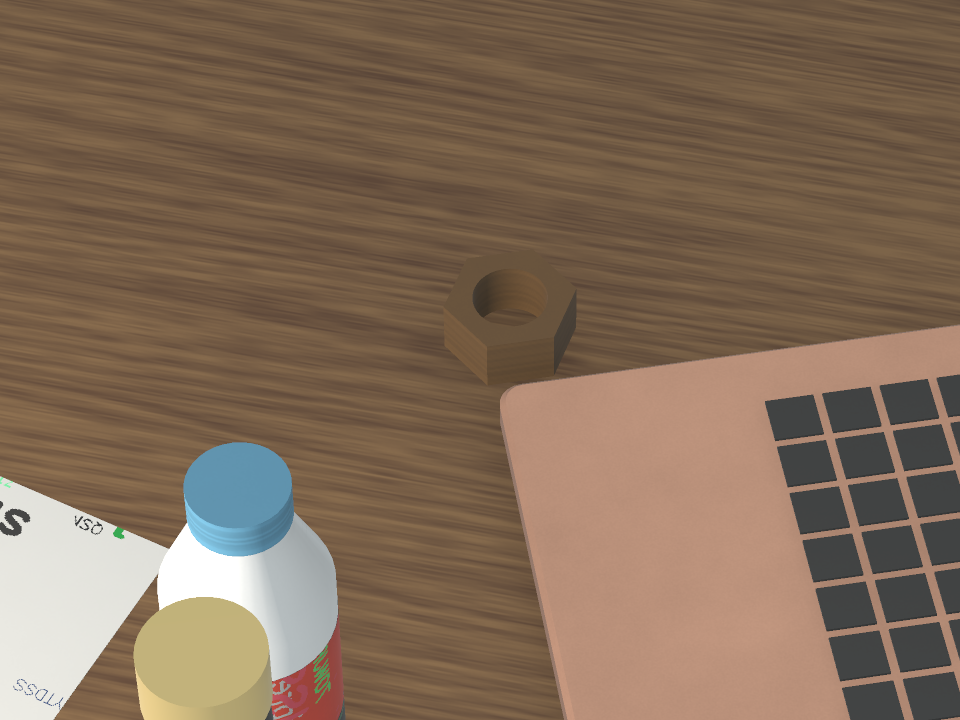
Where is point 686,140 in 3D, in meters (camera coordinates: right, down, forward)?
(0.071, -0.076, 1.391)

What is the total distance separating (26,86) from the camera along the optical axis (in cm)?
141.0

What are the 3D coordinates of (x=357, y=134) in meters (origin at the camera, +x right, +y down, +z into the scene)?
(-0.042, -0.078, 1.394)

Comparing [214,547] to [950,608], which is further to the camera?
[950,608]

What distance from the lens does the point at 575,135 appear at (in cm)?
139.3

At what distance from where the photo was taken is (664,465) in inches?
50.62

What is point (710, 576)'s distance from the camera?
4.127 feet

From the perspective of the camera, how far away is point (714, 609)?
1250mm

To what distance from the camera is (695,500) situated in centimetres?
127.7

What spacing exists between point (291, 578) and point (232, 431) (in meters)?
0.19

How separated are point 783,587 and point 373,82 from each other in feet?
0.87

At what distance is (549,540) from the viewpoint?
126.7 cm

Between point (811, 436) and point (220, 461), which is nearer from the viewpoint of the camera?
point (220, 461)

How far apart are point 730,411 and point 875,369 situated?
0.167 ft

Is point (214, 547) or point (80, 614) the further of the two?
point (80, 614)

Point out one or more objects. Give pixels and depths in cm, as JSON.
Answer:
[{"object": "bottle", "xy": [262, 572], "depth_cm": 111.9}]

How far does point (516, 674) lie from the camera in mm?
1250

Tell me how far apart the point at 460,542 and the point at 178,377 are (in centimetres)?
11.6
